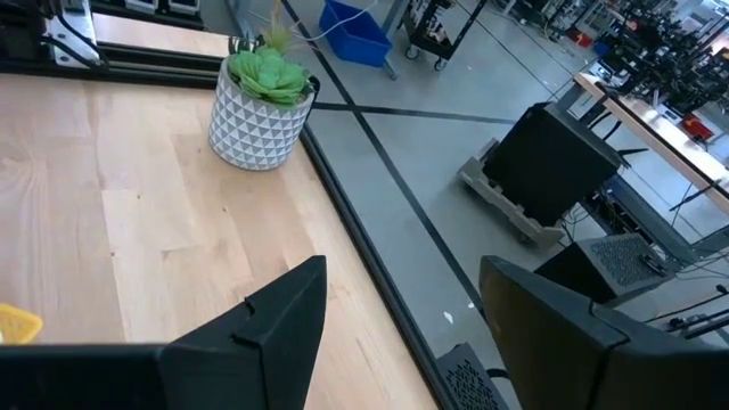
**please estimate depth for the point at (x=485, y=122)**
Approx. 323.9 cm

**I want to know how far the point at (x=137, y=296) is from the camera.**
Approx. 37.7 cm

**Please report the distance between the lens and the point at (x=39, y=103).**
Approx. 47.1 cm

**From the camera, how far is the point at (x=488, y=276)?**
Approx. 9.9 cm

